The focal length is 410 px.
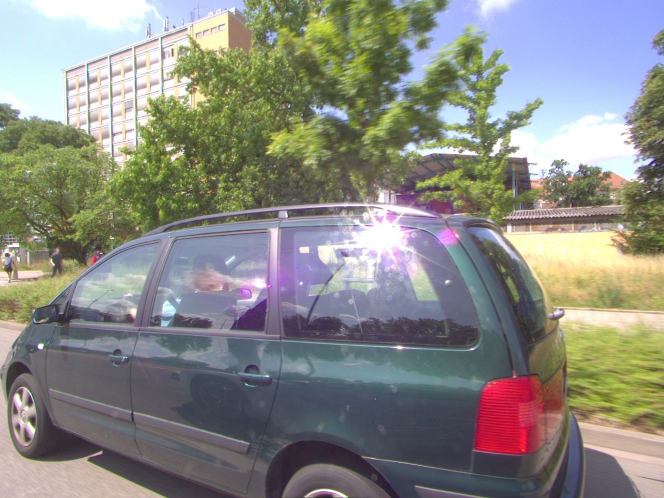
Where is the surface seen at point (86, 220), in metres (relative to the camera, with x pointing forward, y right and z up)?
(22.95, -14.01, 1.55)

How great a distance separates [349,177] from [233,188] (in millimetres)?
13608

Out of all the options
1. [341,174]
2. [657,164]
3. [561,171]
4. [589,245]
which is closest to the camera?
[341,174]

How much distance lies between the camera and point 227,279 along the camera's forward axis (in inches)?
97.7

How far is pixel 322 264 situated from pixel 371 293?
344mm

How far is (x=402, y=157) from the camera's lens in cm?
475

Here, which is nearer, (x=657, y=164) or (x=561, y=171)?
(x=657, y=164)

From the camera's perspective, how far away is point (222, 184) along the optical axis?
1760 centimetres

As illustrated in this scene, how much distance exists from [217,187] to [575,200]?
3254 inches

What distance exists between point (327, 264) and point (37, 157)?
96.2 ft

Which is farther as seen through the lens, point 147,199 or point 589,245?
point 589,245

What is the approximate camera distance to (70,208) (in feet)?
89.8

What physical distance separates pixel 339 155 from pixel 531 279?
3.83m

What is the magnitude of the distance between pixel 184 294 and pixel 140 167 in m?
14.4

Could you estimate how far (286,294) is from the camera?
2.99 meters

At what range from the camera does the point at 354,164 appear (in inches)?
199

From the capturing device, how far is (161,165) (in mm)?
16583

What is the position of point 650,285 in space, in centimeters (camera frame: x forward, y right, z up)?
(905, 696, -78)

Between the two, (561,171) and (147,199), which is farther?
(561,171)

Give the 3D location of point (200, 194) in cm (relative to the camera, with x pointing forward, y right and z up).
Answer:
(1670, -541, 213)

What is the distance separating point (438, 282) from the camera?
1.60m

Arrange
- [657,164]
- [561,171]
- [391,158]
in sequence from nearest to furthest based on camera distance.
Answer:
[391,158], [657,164], [561,171]

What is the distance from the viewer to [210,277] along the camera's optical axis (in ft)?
9.02
